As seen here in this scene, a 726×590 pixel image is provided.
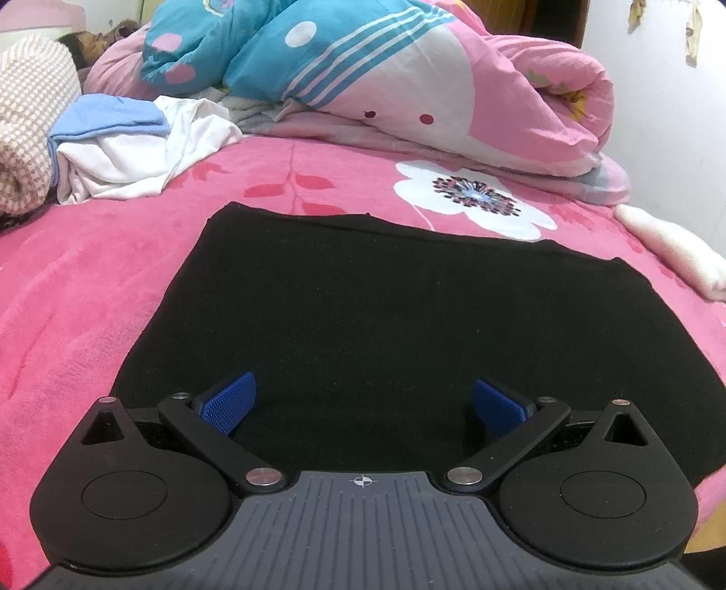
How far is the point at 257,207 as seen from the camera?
304 millimetres

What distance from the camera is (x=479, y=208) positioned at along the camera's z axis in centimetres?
39.9

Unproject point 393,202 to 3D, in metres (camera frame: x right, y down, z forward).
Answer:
(0.033, -0.109, 0.372)

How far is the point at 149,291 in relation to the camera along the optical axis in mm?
181

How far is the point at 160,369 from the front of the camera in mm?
127

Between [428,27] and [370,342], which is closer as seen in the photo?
[370,342]

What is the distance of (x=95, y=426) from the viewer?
0.220 ft

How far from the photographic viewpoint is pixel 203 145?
417 millimetres

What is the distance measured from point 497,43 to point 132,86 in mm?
718

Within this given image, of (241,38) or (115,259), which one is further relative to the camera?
(241,38)

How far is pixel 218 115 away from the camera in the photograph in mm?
442

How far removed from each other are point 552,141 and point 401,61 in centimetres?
26.1

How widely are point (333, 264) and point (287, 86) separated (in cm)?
41.7

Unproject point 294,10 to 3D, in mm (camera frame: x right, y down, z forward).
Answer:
(-122, -508, 428)

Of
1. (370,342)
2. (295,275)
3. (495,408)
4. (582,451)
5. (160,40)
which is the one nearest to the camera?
(582,451)

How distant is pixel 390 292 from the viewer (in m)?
0.215

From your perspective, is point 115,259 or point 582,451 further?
point 115,259

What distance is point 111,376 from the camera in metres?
0.127

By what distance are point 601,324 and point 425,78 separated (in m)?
0.391

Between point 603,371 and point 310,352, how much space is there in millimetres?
187

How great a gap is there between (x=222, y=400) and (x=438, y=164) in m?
0.513

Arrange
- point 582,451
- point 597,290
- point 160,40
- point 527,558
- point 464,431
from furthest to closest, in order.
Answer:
point 160,40 > point 597,290 > point 464,431 > point 582,451 > point 527,558

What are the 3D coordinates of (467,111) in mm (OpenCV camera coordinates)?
(150, -273, 425)
